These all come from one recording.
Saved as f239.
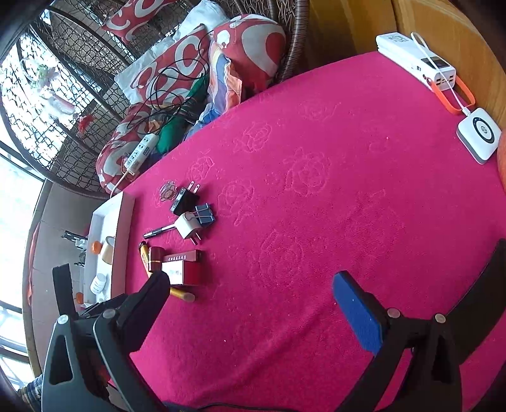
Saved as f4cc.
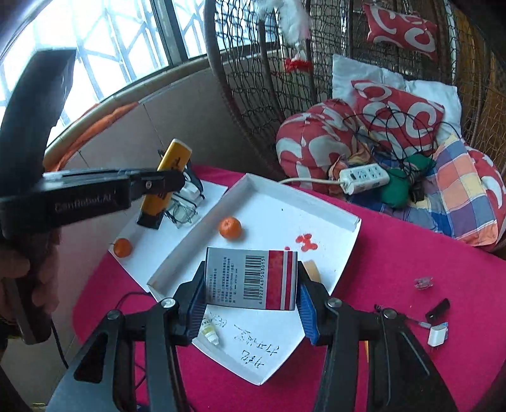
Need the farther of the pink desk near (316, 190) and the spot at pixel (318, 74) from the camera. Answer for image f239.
The spot at pixel (318, 74).
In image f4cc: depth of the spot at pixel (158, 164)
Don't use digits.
Forty-eight centimetres.
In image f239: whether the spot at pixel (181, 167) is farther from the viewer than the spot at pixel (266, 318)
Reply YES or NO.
YES.
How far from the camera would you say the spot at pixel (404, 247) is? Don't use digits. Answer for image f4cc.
Twenty-eight centimetres.
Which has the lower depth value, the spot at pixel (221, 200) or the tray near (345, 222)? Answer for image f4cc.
The tray near (345, 222).
